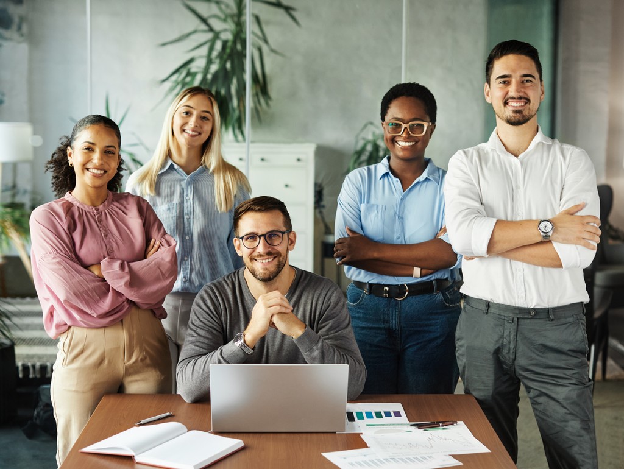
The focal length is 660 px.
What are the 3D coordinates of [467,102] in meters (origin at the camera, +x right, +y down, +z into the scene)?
(0.96, -0.82, 4.06)

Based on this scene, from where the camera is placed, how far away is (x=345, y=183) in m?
2.79

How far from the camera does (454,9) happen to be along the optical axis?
4.01 m

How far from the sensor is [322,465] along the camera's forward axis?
1.54 m

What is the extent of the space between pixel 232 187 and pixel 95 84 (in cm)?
175

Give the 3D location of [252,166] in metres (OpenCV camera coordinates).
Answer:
(-0.37, -0.42, 4.04)

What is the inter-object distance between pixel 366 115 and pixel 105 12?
5.60 ft

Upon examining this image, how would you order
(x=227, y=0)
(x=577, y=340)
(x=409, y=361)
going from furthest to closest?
(x=227, y=0) → (x=409, y=361) → (x=577, y=340)

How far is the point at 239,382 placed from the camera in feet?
5.49

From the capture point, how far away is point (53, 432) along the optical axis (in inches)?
148

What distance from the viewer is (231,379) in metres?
1.67

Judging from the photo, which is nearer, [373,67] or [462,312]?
[462,312]

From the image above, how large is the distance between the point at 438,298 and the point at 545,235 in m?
0.61

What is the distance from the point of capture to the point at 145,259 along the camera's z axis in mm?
2252

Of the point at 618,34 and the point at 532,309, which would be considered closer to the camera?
the point at 532,309

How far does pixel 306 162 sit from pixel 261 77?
1.96 feet

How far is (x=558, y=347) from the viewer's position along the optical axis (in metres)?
2.11

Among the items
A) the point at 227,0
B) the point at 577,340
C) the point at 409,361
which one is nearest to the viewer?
the point at 577,340

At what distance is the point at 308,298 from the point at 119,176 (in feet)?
3.16

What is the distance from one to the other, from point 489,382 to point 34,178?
308 centimetres

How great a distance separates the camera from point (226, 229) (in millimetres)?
2762

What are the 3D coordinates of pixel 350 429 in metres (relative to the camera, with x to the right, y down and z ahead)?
(0.10, 0.52, 1.75)

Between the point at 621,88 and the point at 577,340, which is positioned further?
the point at 621,88
